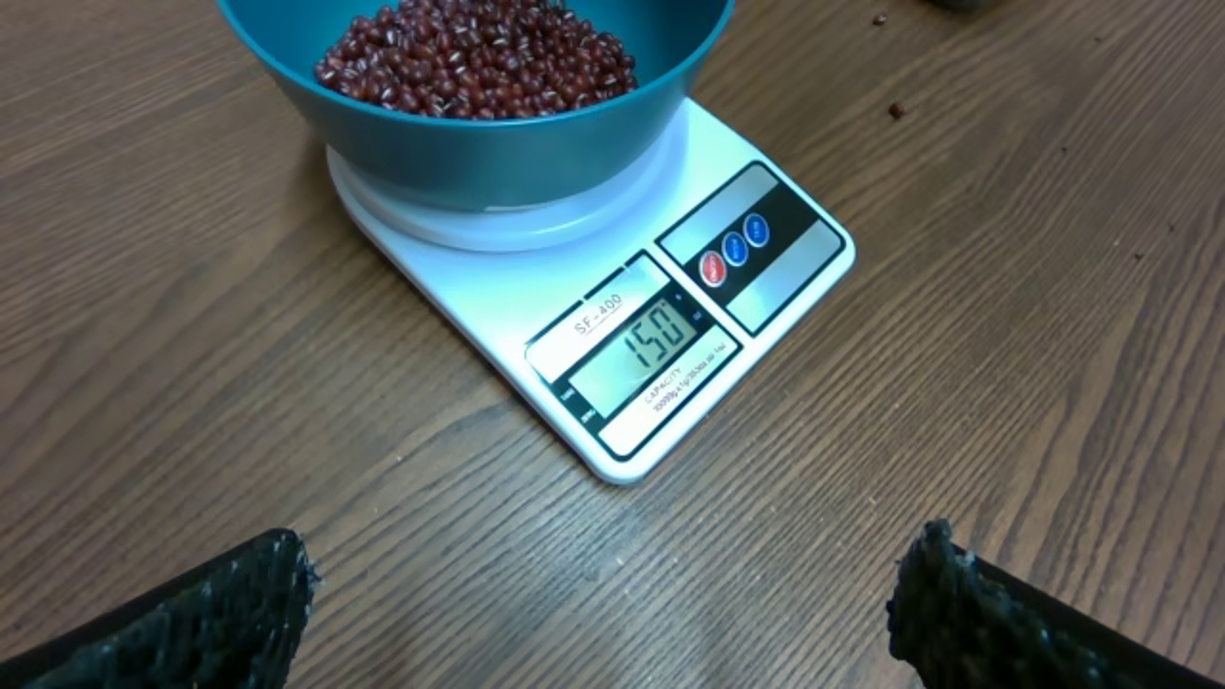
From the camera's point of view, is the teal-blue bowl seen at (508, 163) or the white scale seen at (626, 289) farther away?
Of the white scale seen at (626, 289) and the teal-blue bowl seen at (508, 163), the one sitting further away is the white scale.

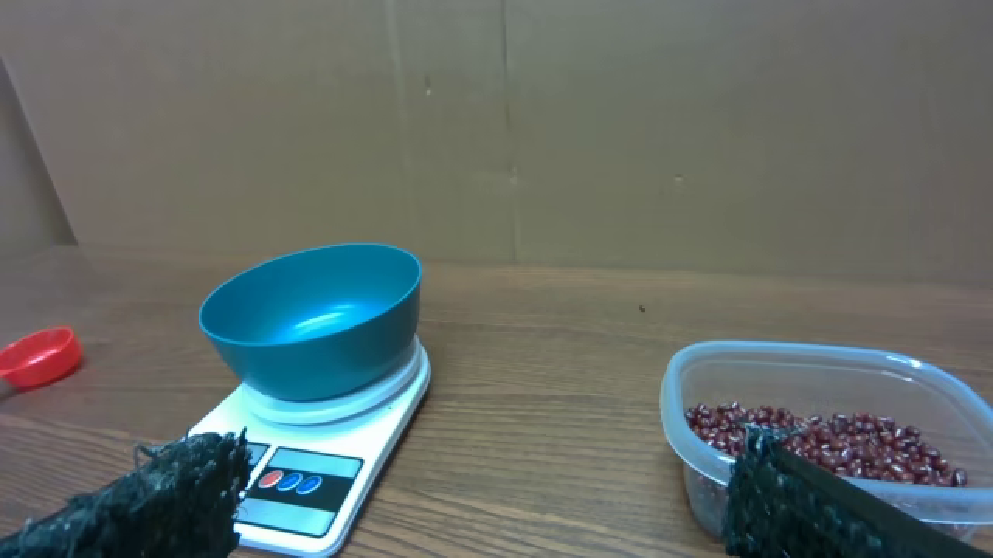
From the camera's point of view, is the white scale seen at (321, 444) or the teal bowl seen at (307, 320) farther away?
Of the teal bowl seen at (307, 320) and the white scale seen at (321, 444), the one sitting further away is the teal bowl.

